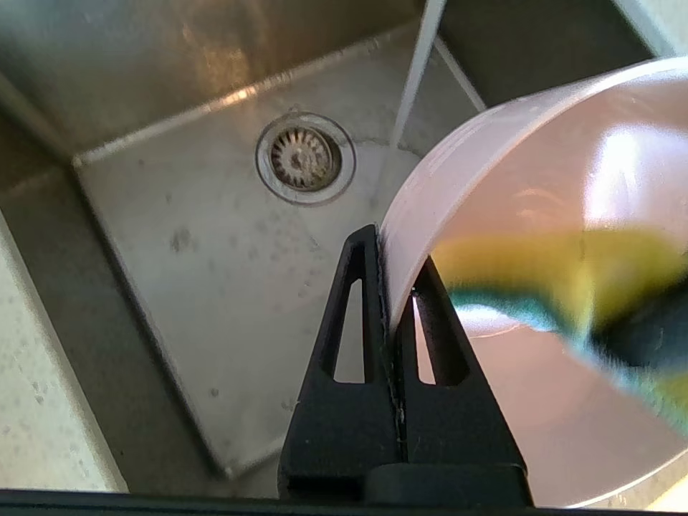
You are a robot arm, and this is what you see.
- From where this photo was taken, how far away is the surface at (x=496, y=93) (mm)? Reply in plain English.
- Somewhere near 533 mm.
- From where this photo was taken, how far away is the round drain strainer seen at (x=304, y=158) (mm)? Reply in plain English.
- Somewhere near 541 mm.
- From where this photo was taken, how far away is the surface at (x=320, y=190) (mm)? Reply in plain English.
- Somewhere near 536 mm.
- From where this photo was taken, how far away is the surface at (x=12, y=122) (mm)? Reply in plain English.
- Somewhere near 361 mm.
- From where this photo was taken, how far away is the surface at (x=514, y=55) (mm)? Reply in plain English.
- Somewhere near 488 mm.
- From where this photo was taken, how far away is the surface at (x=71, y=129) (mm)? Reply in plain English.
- Somewhere near 409 mm.
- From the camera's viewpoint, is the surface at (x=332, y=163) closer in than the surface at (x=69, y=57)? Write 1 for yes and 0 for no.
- 0
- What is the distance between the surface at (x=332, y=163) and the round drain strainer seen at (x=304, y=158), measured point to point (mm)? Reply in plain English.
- approx 34 mm
